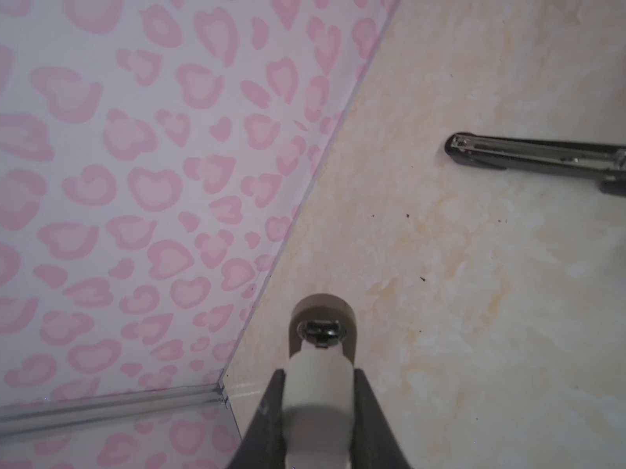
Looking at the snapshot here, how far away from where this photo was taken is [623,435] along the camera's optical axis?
18.9 cm

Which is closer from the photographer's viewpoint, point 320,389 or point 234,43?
point 320,389

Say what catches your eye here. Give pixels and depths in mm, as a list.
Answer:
- black stapler (560,156): 230 mm
- worktop (479,324): 268 mm

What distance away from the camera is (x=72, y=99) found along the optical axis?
0.328 m

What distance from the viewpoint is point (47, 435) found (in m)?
0.440

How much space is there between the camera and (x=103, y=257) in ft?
1.356

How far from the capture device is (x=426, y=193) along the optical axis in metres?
0.344

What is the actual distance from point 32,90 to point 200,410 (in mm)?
612

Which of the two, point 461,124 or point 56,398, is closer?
point 461,124

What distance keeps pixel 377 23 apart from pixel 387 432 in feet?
1.994

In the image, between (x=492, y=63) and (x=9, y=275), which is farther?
(x=9, y=275)

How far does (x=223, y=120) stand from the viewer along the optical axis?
0.424m

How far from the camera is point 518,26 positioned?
0.306 metres

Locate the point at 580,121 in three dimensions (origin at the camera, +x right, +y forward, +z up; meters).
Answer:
(0.255, 0.246, 0.101)

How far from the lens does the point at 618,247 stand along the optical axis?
21.1cm

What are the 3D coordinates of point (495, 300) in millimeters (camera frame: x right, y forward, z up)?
(185, 263, -63)

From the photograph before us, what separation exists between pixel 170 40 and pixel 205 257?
12.59 inches

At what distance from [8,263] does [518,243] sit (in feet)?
2.045
